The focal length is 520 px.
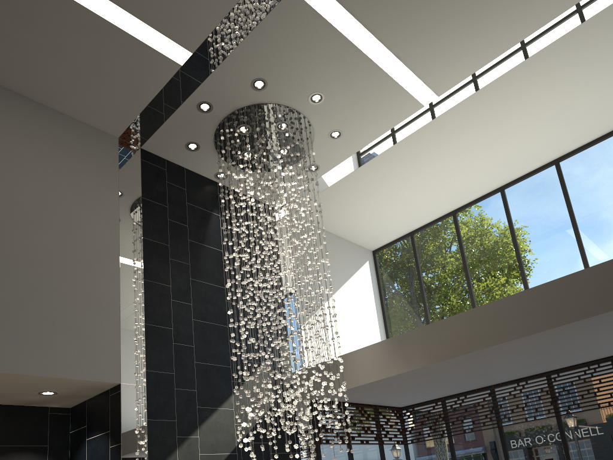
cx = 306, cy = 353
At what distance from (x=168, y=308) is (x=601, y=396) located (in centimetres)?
585

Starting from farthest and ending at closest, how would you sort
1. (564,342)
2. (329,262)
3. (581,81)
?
(329,262)
(581,81)
(564,342)

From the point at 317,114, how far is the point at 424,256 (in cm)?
371

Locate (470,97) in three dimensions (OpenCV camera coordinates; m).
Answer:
(2.03, -3.18, 6.41)

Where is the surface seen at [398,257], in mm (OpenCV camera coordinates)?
(1725, -1817, 9689)

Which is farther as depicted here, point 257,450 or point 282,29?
point 257,450

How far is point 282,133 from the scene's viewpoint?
6588 mm

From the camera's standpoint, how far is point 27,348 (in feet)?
16.2

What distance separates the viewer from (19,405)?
596 centimetres

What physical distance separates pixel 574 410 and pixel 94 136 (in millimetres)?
7223

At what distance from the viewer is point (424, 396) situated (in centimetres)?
831

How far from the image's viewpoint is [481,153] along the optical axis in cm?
750

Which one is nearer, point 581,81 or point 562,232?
point 581,81

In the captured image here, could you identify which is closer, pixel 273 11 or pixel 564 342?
pixel 273 11

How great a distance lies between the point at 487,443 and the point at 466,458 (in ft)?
1.45

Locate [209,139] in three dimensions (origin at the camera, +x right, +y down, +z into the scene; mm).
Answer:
(-1247, -2744, 6616)

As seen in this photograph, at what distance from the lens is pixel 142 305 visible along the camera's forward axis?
6.00 m

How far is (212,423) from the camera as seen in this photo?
6.26 meters

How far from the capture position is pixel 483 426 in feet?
26.4

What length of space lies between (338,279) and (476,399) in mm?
3057

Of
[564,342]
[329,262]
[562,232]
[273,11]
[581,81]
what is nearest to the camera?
[273,11]

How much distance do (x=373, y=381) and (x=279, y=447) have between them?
154 cm

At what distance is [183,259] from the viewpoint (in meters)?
6.62
